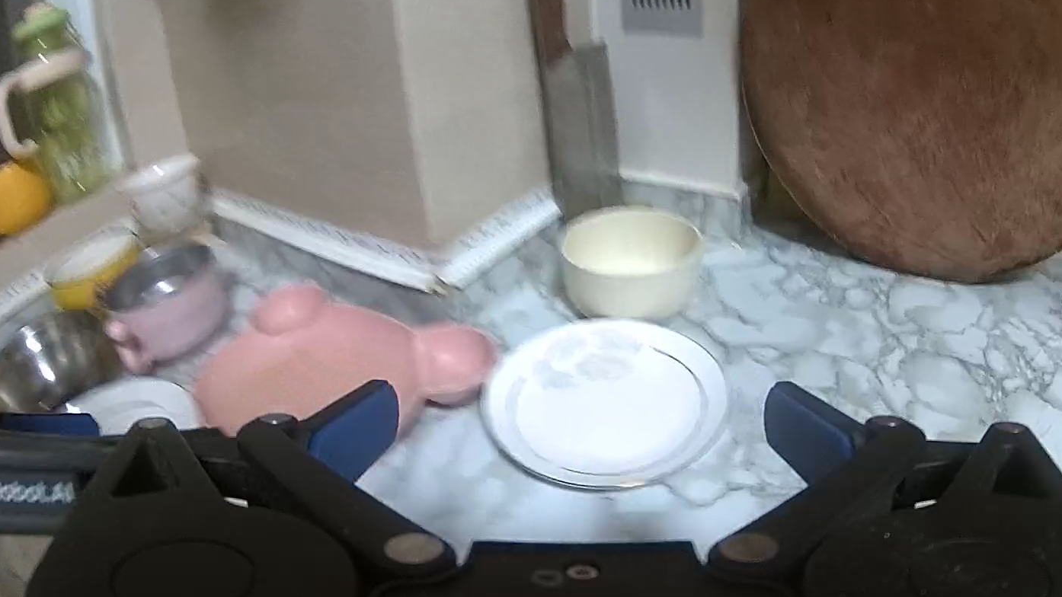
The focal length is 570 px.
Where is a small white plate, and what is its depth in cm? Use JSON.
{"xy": [608, 405], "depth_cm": 36.5}
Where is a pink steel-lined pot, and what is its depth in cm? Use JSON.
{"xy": [170, 314], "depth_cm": 39.0}
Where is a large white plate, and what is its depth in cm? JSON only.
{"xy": [139, 405], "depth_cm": 34.3}
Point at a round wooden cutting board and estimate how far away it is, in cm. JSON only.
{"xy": [947, 70], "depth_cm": 37.7}
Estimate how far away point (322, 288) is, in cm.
50.7
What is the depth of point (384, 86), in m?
0.364
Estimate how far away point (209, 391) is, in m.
0.349
